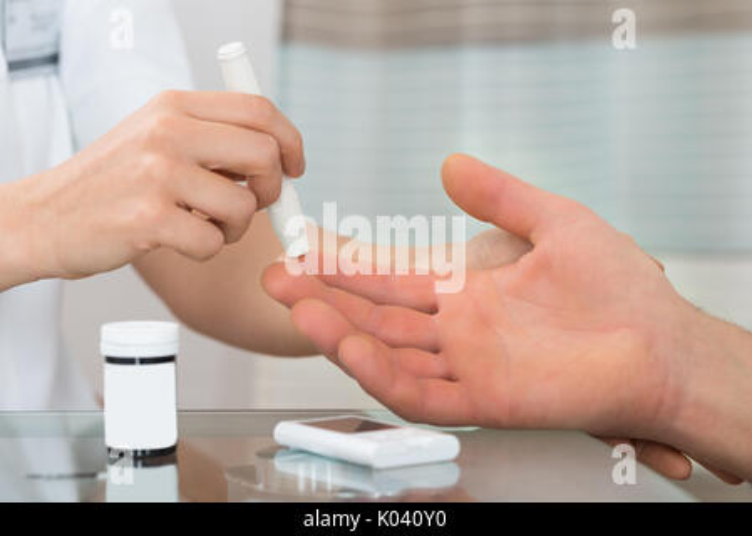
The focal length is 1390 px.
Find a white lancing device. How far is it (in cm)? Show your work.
Location: (288, 195)
Edge pixels: (230, 44), (300, 255)
Apparent size = sqrt((300 - 230)^2 + (255 - 44)^2) = 222 px
Real size ≈ 10.7 cm
Depth = focal length * real size / apparent size = 1390 * 10.7 / 222 = 67.0 cm
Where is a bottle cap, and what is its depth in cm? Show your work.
Location: (139, 339)
Edge pixels: (101, 340), (178, 339)
Apparent size = sqrt((178 - 101)^2 + (340 - 339)^2) = 77 px
Real size ≈ 3.3 cm
Depth = focal length * real size / apparent size = 1390 * 3.3 / 77 = 59.6 cm
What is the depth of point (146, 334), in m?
0.588
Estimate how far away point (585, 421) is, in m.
0.662
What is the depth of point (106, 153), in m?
0.666
